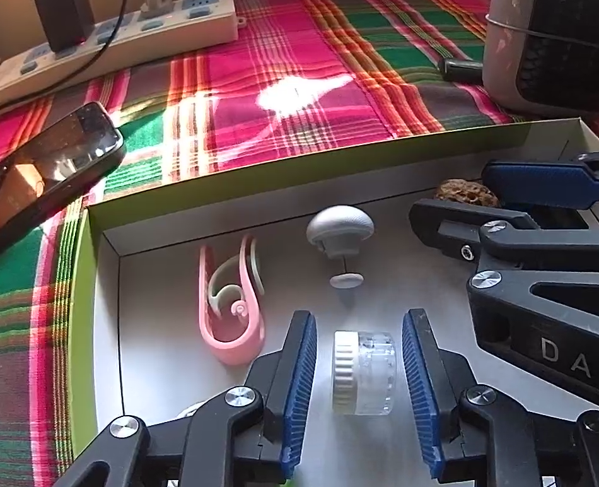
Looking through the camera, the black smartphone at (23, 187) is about 19 cm away.
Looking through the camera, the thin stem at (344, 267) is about 16 cm away.
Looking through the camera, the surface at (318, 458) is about 12 cm away.
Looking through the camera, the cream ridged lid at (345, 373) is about 11 cm away.
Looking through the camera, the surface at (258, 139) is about 21 cm away.
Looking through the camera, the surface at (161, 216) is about 15 cm away.
